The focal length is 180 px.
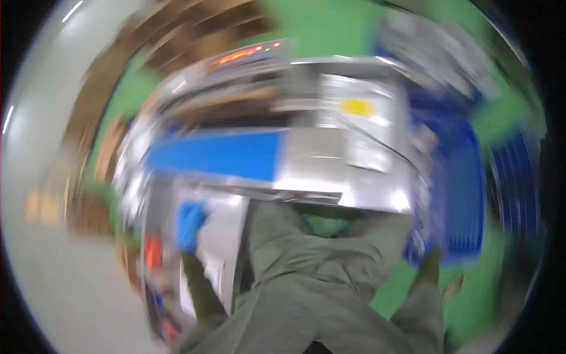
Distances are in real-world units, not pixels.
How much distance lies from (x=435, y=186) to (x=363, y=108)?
2.030 feet

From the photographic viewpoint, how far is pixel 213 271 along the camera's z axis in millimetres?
575

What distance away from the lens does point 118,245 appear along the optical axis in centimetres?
144.7

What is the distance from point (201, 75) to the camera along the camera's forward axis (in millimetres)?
433

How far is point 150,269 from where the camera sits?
0.64 meters

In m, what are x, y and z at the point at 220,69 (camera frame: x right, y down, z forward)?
(-0.150, -0.300, 0.406)

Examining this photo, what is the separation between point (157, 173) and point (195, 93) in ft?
1.48

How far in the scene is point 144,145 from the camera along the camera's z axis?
28.67 inches

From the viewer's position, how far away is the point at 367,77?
49.9cm

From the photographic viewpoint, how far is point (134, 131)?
79.7 centimetres

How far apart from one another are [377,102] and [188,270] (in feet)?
2.46

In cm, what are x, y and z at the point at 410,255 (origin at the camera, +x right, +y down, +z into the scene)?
(45.4, 25.2, 45.1)

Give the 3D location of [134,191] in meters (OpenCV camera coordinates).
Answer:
(-0.744, 0.056, 0.736)

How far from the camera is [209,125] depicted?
0.71 metres

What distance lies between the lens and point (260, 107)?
44.5 cm
